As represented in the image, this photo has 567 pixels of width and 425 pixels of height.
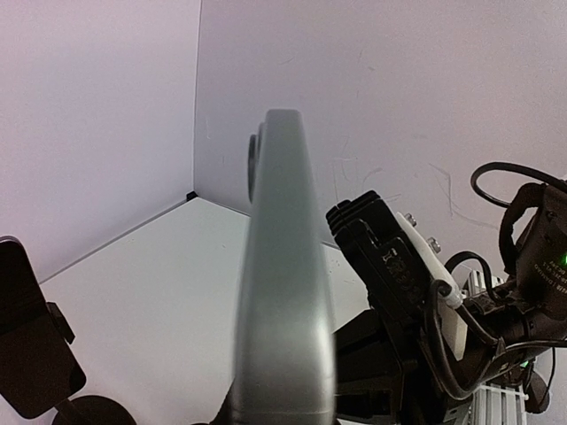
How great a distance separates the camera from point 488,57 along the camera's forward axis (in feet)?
1.327

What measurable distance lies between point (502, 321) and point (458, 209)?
18.57 inches

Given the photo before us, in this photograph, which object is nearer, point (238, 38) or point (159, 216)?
point (238, 38)

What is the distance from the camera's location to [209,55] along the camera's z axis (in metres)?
0.663

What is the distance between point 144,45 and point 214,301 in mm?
525

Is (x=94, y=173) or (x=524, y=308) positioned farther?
(x=94, y=173)

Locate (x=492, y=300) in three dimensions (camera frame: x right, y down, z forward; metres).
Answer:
(0.130, 0.056, 0.142)

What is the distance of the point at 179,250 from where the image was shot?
0.585 m

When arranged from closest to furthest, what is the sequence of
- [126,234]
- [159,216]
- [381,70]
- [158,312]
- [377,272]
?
[377,272]
[158,312]
[381,70]
[126,234]
[159,216]

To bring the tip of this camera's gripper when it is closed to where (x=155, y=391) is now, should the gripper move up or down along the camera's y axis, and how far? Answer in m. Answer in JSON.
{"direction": "down", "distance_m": 0.182}

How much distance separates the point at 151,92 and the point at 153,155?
0.488 ft

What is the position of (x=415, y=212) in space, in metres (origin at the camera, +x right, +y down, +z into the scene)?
(0.290, 0.010, 0.576)

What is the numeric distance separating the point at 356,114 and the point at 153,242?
492mm

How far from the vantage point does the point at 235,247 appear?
2.018ft

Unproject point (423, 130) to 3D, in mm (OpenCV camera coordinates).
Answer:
(283, -147, 515)

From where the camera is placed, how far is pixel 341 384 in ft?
0.451

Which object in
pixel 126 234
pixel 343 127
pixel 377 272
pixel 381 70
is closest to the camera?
pixel 377 272

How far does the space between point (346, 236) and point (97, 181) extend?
0.581 meters

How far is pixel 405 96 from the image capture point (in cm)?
50.9

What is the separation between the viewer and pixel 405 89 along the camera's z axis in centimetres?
50.4

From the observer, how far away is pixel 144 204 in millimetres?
683

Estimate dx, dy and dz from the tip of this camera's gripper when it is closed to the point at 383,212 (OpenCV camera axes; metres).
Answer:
(0.041, -0.051, 0.016)

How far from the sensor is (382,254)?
0.347 ft

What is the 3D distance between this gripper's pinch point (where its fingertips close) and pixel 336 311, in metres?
0.419

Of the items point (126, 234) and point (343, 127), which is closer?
point (343, 127)

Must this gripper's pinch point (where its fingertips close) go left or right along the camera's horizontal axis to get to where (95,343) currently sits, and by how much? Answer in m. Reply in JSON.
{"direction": "left", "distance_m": 0.263}

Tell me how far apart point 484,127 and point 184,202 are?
0.754m
